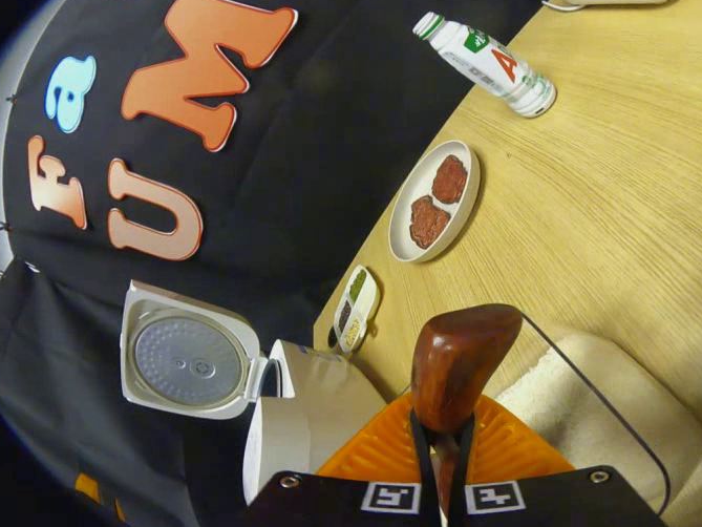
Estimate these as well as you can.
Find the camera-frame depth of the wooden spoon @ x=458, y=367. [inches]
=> 3.7 inches or so.
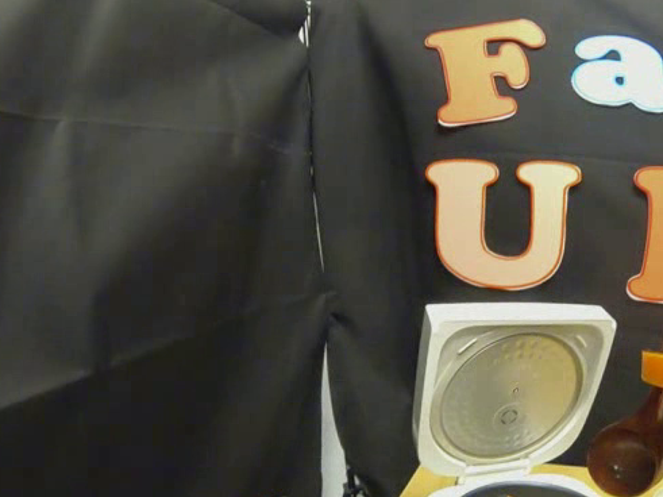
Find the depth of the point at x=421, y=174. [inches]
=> 36.9 inches or so.
